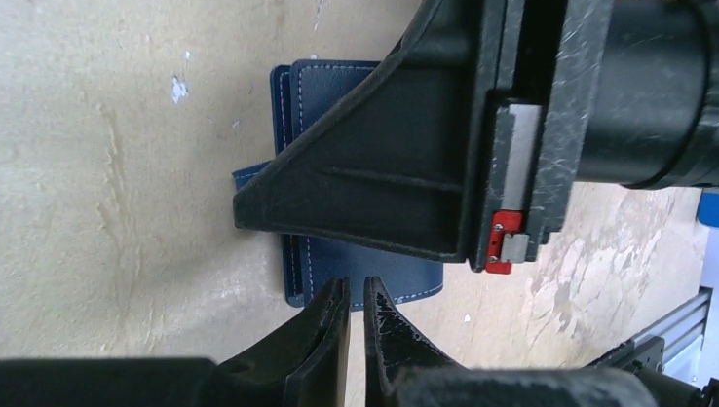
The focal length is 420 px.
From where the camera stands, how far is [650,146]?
0.113 metres

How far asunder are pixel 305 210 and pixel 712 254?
701 millimetres

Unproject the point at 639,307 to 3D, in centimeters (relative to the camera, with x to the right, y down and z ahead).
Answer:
(31.6, 11.7, 45.1)

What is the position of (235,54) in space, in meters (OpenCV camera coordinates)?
(-0.046, -0.056, 0.160)

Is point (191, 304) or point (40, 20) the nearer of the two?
point (40, 20)

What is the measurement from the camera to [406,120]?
0.416 ft

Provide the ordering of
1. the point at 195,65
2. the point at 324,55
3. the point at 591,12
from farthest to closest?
1. the point at 324,55
2. the point at 195,65
3. the point at 591,12

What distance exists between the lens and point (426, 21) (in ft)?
0.362

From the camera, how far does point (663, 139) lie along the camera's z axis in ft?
0.365

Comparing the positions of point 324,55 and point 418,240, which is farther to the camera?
point 324,55

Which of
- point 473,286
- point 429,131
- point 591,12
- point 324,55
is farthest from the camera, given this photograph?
point 473,286

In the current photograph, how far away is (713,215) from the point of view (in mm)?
505

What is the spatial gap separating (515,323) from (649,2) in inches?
9.55

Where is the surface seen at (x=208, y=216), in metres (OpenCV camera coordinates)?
(-0.057, 0.005, 0.163)

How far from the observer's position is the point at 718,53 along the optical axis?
4.12 inches

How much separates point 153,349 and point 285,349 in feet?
0.333

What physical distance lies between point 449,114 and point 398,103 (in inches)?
0.60

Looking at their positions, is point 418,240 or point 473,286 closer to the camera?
point 418,240

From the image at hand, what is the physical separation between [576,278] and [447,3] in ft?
1.026

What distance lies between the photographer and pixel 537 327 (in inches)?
12.71

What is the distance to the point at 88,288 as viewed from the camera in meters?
0.143

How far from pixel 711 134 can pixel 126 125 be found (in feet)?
0.578

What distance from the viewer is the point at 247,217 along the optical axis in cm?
14.7
